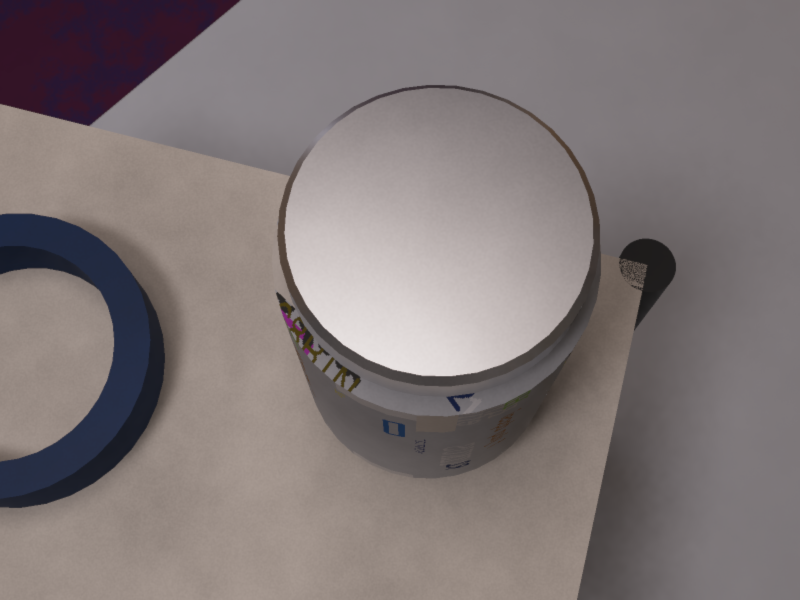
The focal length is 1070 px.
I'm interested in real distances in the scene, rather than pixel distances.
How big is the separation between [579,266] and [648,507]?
0.424 meters

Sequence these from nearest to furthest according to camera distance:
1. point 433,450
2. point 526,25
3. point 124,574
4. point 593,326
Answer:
point 433,450
point 124,574
point 593,326
point 526,25

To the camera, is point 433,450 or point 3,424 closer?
point 433,450

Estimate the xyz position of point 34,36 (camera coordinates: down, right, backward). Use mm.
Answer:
(-384, -532, -1560)

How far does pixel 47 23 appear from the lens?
1.567 m

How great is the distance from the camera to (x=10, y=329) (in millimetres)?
392

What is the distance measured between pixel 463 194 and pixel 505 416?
0.211 feet

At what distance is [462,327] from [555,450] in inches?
5.54

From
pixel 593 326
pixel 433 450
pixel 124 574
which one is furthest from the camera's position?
pixel 593 326

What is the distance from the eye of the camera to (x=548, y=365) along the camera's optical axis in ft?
0.877

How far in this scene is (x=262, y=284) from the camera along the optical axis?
397 mm

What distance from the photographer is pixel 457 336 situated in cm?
25.1

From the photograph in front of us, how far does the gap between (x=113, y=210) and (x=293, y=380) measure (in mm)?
96

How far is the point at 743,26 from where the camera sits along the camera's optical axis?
0.743m

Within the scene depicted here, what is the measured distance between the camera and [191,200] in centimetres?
40.7

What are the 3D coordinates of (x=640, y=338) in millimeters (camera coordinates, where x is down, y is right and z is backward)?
(24, 152, -676)

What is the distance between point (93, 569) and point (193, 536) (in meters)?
0.035

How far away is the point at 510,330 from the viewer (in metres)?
0.251

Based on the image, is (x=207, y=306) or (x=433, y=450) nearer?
(x=433, y=450)

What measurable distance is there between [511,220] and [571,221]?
0.015 meters

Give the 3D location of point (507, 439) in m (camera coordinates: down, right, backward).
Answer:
(0.044, 0.034, -0.341)

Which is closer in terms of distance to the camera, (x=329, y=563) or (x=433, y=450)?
(x=433, y=450)

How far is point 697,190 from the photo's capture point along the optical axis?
70.6 centimetres
